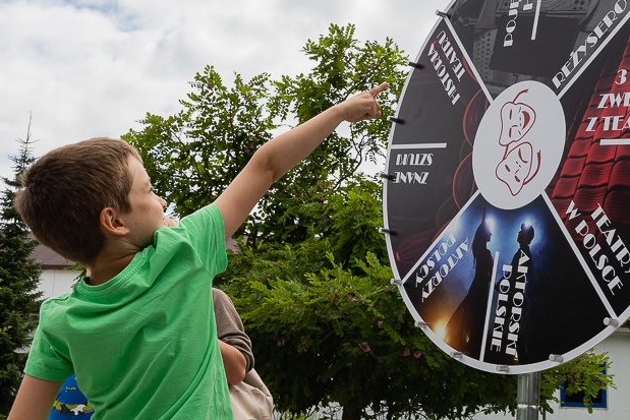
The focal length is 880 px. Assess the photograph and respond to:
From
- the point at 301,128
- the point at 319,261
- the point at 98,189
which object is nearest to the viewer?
the point at 98,189

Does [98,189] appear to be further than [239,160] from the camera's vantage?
No

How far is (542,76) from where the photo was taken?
3.70m

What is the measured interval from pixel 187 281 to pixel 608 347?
19.1m

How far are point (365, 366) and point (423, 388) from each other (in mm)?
661

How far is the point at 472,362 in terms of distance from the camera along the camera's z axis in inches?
146

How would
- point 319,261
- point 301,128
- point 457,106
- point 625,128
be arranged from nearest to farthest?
1. point 301,128
2. point 625,128
3. point 457,106
4. point 319,261

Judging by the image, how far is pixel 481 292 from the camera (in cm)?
376

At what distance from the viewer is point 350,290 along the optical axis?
7418 millimetres

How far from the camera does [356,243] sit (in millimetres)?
8695

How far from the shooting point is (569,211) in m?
3.47

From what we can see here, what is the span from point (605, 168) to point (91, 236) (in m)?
2.31

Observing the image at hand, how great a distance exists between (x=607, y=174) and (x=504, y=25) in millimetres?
960

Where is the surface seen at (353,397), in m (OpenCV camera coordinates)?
(0.37, 1.77, 8.38)

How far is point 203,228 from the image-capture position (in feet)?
5.69

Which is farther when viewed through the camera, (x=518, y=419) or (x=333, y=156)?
(x=333, y=156)

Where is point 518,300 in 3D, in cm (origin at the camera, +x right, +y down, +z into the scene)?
(83, 37, 360)

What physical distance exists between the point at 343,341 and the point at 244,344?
5846 mm

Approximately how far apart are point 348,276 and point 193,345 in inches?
231

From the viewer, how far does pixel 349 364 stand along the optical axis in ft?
26.2

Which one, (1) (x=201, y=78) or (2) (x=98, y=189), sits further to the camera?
(1) (x=201, y=78)

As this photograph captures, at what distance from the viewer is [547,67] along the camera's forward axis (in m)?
3.69

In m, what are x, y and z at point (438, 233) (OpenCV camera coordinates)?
(0.57, 0.11, 4.08)
